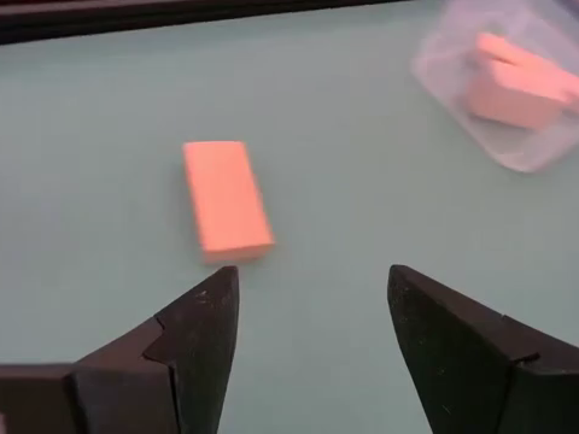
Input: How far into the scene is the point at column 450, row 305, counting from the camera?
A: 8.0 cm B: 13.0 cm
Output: A: 8.0 cm
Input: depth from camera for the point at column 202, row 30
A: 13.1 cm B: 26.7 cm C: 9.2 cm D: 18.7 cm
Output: B: 26.7 cm
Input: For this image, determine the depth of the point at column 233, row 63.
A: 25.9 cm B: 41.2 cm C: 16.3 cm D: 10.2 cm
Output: A: 25.9 cm
